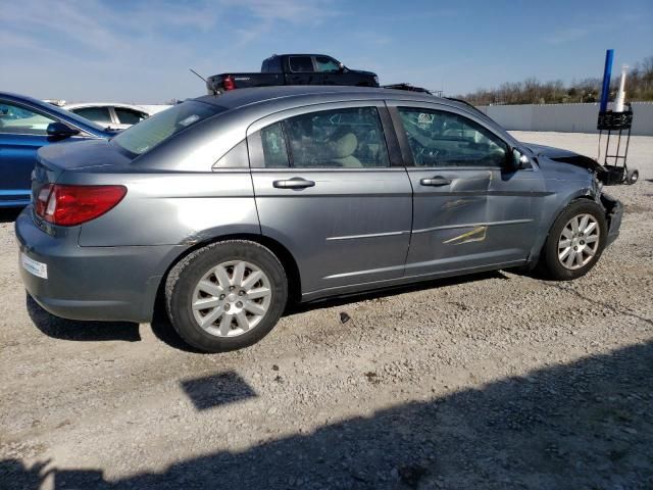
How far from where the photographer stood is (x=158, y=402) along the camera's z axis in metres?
2.71

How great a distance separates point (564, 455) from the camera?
2.31m

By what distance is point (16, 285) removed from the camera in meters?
4.27

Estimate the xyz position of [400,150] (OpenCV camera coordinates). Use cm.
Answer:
(53, -67, 355)

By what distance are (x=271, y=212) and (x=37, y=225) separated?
1.43m

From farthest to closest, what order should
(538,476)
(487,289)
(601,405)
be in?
1. (487,289)
2. (601,405)
3. (538,476)

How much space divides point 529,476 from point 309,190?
6.45ft

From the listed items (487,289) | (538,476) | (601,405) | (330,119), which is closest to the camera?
(538,476)

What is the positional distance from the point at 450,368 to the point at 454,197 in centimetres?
128

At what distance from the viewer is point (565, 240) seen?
14.2 ft

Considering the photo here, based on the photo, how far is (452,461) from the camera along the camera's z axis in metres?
2.27

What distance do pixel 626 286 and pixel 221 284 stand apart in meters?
3.51

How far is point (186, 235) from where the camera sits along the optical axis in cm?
291

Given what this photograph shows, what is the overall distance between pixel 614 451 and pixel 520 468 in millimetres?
487

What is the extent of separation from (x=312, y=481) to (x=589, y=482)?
46.8 inches

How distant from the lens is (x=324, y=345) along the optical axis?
335 cm

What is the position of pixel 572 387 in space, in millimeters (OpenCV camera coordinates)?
(1408, 813, 2854)

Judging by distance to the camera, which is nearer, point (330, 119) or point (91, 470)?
point (91, 470)

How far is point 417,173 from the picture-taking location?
356cm

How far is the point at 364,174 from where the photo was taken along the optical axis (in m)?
3.39

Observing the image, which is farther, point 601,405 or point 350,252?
point 350,252

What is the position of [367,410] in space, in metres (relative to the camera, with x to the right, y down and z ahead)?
(0.22, 0.88, 2.65)

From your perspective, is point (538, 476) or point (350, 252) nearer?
point (538, 476)
